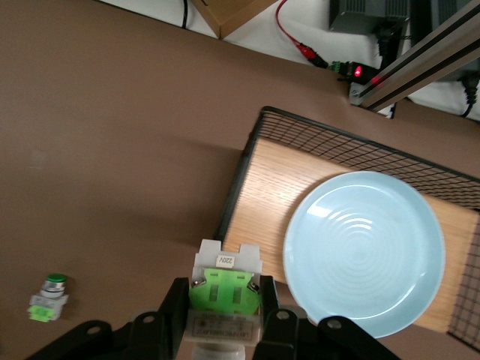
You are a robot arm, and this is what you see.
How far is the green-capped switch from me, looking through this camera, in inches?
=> 17.3in
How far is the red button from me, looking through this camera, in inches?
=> 5.8in
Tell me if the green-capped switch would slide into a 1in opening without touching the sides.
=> no
